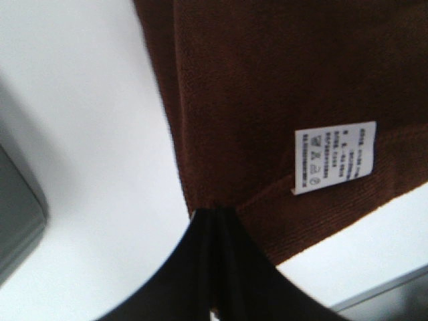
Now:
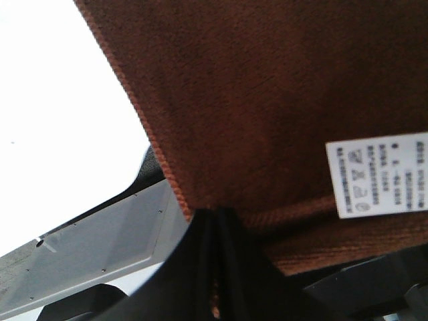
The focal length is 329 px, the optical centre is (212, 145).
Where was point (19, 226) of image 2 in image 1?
out of view
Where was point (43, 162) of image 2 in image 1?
out of view
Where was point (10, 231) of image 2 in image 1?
out of view
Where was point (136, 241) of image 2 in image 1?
out of view
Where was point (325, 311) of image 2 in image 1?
on the gripper
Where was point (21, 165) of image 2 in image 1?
out of view
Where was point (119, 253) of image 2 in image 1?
out of view
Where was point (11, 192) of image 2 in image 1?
out of view
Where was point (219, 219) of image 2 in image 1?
on the gripper
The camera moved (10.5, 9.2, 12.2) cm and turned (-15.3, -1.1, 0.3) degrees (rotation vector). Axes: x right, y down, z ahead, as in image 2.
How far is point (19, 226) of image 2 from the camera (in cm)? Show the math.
In image 1: out of view, so can't triangulate
Depth by eye ≈ 28.3 cm
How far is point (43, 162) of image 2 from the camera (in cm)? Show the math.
In image 1: out of view, so can't triangulate
Depth by eye ≈ 24.3 cm
